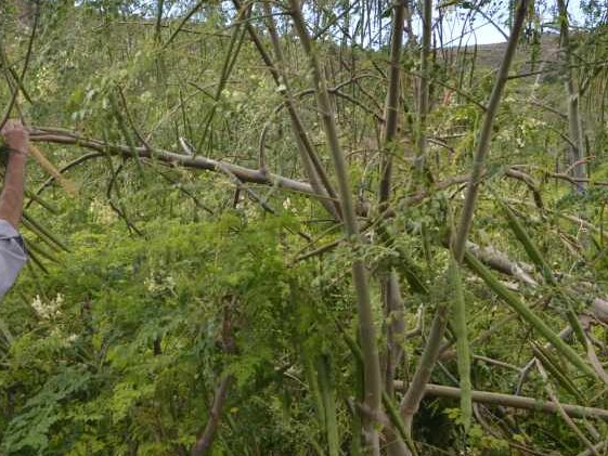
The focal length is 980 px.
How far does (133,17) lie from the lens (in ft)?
9.12

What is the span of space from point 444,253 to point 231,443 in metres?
1.24

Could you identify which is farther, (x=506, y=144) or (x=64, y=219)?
(x=64, y=219)

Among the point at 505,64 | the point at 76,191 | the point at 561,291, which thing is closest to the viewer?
the point at 505,64

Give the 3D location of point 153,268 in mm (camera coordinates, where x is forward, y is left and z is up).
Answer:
(2765, 428, -114)

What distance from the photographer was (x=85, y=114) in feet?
8.03

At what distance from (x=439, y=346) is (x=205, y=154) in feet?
4.95

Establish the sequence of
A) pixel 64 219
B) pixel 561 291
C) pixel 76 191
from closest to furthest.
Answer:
pixel 561 291 → pixel 76 191 → pixel 64 219

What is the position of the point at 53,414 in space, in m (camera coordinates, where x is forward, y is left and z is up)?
(2.84, 0.73, -0.55)

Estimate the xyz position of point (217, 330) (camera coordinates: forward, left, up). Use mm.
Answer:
(2584, 230, -270)

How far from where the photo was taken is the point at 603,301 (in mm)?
3432

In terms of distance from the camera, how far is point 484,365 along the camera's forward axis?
354cm

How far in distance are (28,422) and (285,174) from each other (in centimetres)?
139

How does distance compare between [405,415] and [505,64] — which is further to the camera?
[405,415]

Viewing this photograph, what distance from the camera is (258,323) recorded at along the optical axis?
2589 millimetres

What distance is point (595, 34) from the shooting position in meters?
2.49

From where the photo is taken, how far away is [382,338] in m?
2.64

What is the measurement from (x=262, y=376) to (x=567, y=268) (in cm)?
90

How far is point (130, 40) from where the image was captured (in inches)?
131

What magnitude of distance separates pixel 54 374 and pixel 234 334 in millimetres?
741

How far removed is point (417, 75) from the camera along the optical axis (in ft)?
7.81

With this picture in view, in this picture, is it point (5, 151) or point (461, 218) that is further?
point (5, 151)

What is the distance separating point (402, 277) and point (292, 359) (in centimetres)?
38
